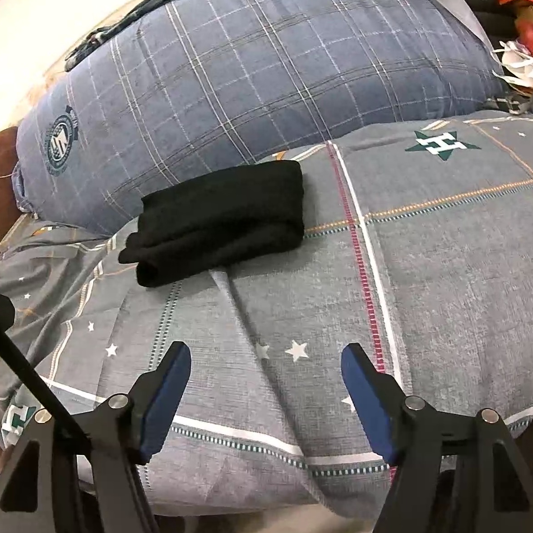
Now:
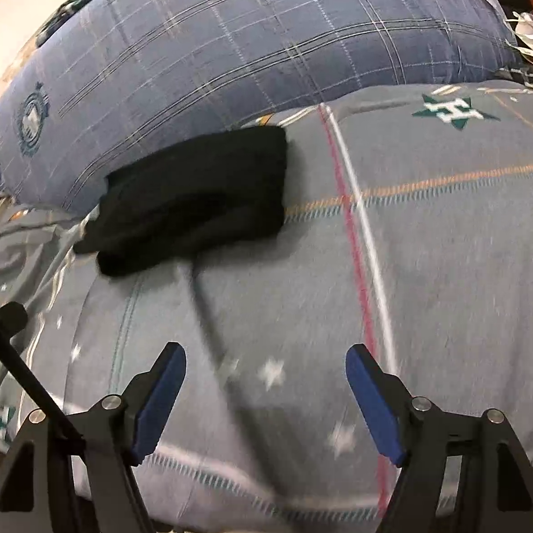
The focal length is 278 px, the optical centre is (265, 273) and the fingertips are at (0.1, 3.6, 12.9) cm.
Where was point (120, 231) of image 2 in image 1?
[156, 245]
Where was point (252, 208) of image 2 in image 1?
[278, 226]
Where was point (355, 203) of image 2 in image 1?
[358, 223]
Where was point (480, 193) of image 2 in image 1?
[461, 211]
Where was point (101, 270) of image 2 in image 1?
[138, 279]
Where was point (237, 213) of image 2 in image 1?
[265, 230]
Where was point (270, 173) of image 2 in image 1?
[292, 199]
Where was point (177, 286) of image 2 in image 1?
[212, 290]
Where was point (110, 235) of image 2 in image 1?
[148, 248]
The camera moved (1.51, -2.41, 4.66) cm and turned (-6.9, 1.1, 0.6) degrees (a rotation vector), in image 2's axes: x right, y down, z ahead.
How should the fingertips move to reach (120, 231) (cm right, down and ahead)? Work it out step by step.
Same point in image 1: (156, 245)
Lens distortion: too large to triangulate
Depth ≈ 21.8 cm
Right of the camera ≈ -12.6 cm
Down from the camera ≈ -3.6 cm
Offset = (right, down, depth) - fingertips = (-12.6, -3.6, 21.8) - (0.1, 3.6, 12.9) = (-12.7, -7.2, 8.9) cm
Is that point where the fingertips would close? no
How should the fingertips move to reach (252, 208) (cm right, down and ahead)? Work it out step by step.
Same point in image 1: (278, 226)
Lens distortion: small
Without the rotation = (278, 226) rotated by (6.9, -1.1, -0.6) degrees = (272, 191)
Disparity in x = 272 - 252 = 20 px
Pixels from centre = 272 - 265 = 7 px
Depth = (focal length · move right - pixels from centre · move ahead) / disparity = (278 · 1.51 - 7 · 4.66) / 20 = (419.78 - 32.62) / 20 = 387.16 / 20 = 19.4 cm
Right of the camera = (x - centre x) · depth / focal length = (252 - 265) · 19.4 / 278 = -0.9 cm
Down from the camera = (y - centre y) · depth / focal length = (208 - 273) · 19.4 / 278 = -4.5 cm
Offset = (right, down, depth) - fingertips = (-0.9, -4.5, 19.4) - (0.1, 3.6, 12.9) = (-1.0, -8.1, 6.5) cm
Is that point where the fingertips would close? no
